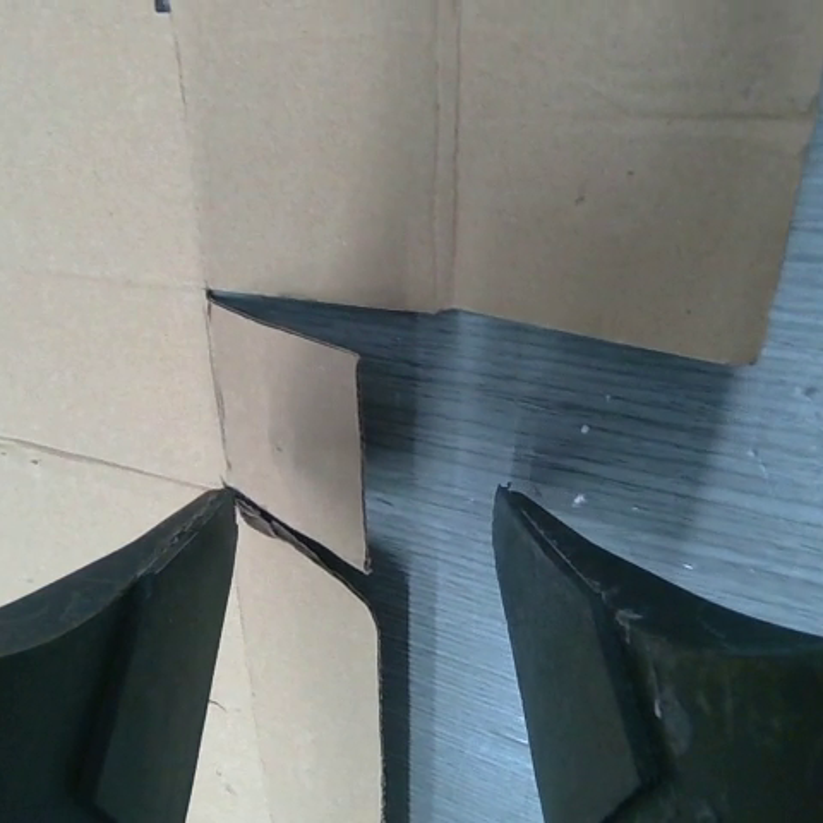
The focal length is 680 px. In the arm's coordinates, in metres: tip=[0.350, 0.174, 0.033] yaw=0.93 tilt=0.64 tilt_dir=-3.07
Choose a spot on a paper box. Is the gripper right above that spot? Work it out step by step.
Paper box: at (59, 167)
Going straight down, the gripper lands at: (395, 461)
Gap right in the picture ≈ -0.095 m
Gap up in the picture ≈ 0.067 m
Picture right, in the arm's axes = (cos(yaw), sin(yaw)) = (cos(0.93), sin(0.93)) = (0.598, 0.802)
Picture up, in the arm's axes = (-sin(yaw), cos(yaw)) = (-0.802, 0.598)
Move = gap right * picture right + gap up * picture up = -0.095 * (0.598, 0.802) + 0.067 * (-0.802, 0.598) = (-0.111, -0.036) m
Goal = tip + move = (0.350, 0.174) + (-0.111, -0.036) = (0.239, 0.138) m
Distance to move = sqrt((-0.111)^2 + (-0.036)^2) = 0.117 m
Lined up (within 0.02 m)? 0.117 >= 0.02, so no
